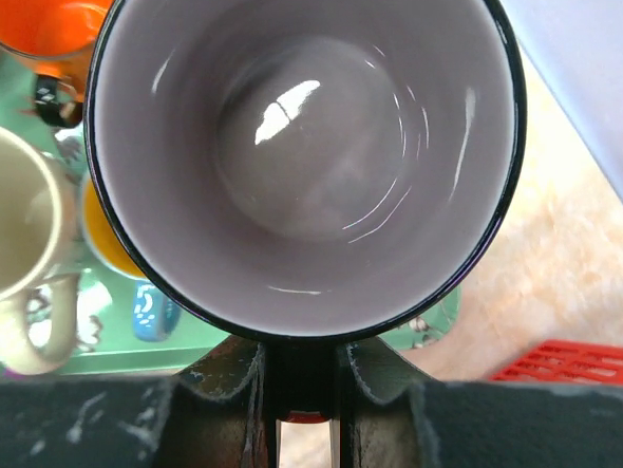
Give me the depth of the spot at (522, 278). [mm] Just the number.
409
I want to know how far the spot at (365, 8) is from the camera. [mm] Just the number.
98
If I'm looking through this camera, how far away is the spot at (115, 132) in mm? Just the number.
86
